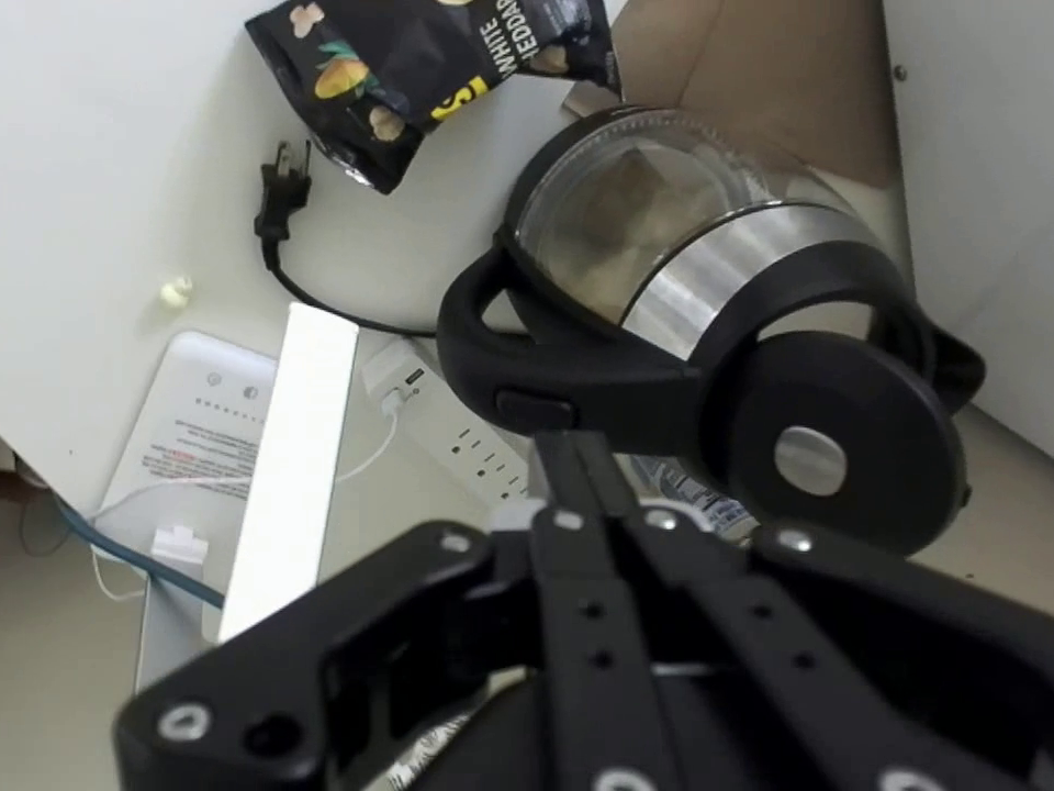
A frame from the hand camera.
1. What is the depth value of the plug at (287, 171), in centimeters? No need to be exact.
Estimated at 43 centimeters.
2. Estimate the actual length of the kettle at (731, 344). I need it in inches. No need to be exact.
It's about 9 inches long.
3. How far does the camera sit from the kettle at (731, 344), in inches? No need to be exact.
The camera is 12 inches from the kettle at (731, 344).
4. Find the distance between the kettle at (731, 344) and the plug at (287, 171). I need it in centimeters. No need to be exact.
About 25 centimeters apart.
